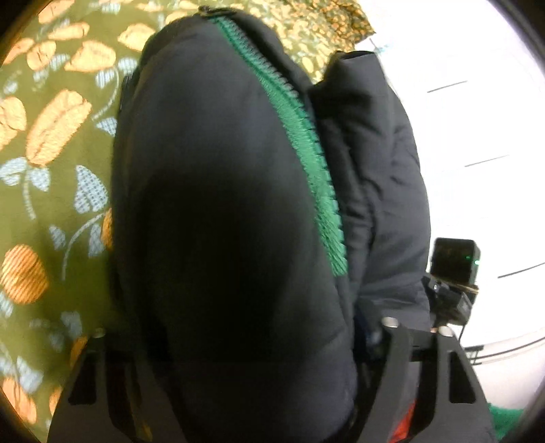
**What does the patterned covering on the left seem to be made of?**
It seems to be made of woven fabric.

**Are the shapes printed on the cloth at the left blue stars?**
No, they're orange-toned flowers and pale leaves.

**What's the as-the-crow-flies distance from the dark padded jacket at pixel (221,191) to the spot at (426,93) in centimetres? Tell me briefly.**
202.7 cm or so.

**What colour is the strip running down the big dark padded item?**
The strip is green.

